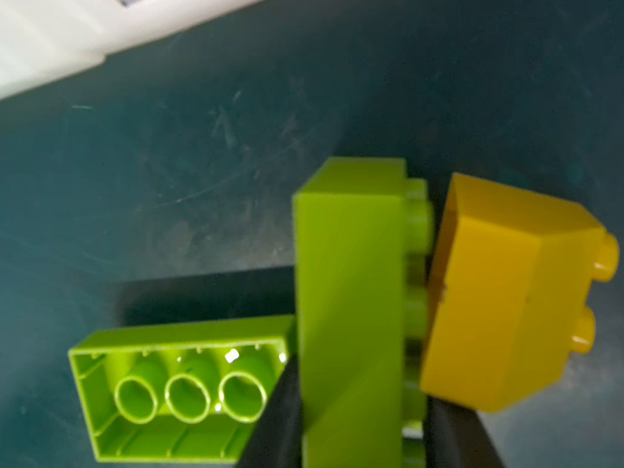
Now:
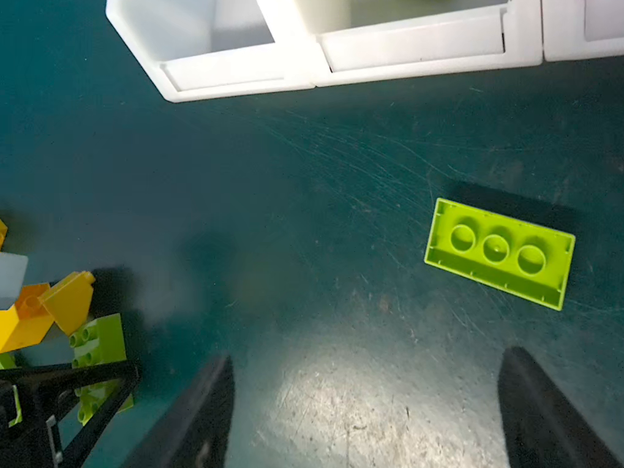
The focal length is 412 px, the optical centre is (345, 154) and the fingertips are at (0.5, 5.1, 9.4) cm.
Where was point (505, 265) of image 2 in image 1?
[211, 416]
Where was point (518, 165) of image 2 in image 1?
[184, 228]
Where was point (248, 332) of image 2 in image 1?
out of view
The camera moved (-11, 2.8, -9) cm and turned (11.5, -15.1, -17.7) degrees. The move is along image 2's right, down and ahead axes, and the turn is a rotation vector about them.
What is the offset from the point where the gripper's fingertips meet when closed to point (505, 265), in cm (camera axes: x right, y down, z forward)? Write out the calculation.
In image 1: (211, 416)
Lens distortion: small
Without the rotation = (211, 416) rotated by (-11.5, 15.1, 17.7) degrees = (222, 478)
Disparity in x = 222 - 505 = -283 px
Pixels from centre = 222 - 345 = -123 px
Depth = (focal length × move right - pixels from centre × move ahead) / disparity = (412 × (-11) - (-123) × (-9)) / (-283) = (-4532 - 1107) / (-283) = -5639 / (-283) = 19.9 cm
Right of the camera ≈ 7.8 cm
Down from the camera ≈ 5.0 cm
Offset = (right, down, depth) - fingertips = (7.8, 5.0, 19.9) - (0.5, 5.1, 9.4) = (7.3, -0.1, 10.5) cm
Between the fingers? no
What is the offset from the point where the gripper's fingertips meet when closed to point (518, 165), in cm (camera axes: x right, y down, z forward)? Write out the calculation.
In image 1: (184, 228)
Lens distortion: small
Without the rotation = (184, 228) rotated by (-11.5, 15.1, 17.7) degrees = (268, 272)
Disparity in x = 268 - 518 = -250 px
Pixels from centre = 268 - 345 = -77 px
Depth = (focal length × move right - pixels from centre × move ahead) / disparity = (412 × (-11) - (-77) × (-9)) / (-250) = (-4532 - 693) / (-250) = -5225 / (-250) = 20.9 cm
Right of the camera = (x - centre x) × depth / focal length = (518 - 345) × 20.9 / 412 = 8.8 cm
Down from the camera = (y - centre y) × depth / focal length = (165 - 154) × 20.9 / 412 = 0.6 cm
Offset = (right, down, depth) - fingertips = (8.8, 0.6, 20.9) - (0.5, 5.1, 9.4) = (8.3, -4.5, 11.5) cm
Between the fingers? no
